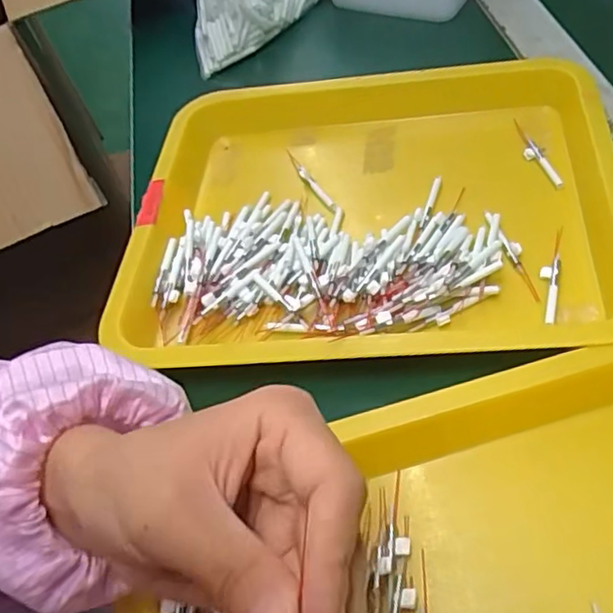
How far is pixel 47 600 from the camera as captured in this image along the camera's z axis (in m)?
0.25

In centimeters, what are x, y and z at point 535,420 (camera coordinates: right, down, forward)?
(12.3, 6.1, 31.8)

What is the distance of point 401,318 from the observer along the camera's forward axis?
0.37 meters

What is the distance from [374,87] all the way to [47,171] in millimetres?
341

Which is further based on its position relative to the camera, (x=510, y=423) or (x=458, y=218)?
(x=458, y=218)

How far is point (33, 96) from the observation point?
0.61m

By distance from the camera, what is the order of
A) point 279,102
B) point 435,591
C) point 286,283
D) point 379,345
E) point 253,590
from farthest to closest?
point 279,102 > point 286,283 > point 379,345 > point 435,591 > point 253,590

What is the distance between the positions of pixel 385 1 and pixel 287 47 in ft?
0.37

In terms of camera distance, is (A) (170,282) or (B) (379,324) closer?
(B) (379,324)

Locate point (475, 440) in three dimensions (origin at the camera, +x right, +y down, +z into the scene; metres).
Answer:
(0.091, 0.071, 0.320)

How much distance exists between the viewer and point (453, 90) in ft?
1.58

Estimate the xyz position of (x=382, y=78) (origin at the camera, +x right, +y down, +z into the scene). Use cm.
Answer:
(6.4, -18.8, 49.3)

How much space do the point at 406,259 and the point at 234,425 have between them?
23.2cm

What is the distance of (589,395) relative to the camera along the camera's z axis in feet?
1.03

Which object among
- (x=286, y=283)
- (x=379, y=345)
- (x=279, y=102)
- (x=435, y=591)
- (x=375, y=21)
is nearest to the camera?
(x=435, y=591)

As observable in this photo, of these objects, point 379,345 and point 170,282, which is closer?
point 379,345

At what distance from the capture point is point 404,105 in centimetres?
49.2

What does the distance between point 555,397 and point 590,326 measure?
4.4cm

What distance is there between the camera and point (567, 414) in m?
0.32

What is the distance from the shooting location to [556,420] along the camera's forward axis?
0.32m

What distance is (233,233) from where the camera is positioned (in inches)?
17.48

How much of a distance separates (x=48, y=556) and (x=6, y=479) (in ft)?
0.11

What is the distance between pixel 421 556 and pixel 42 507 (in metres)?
0.17
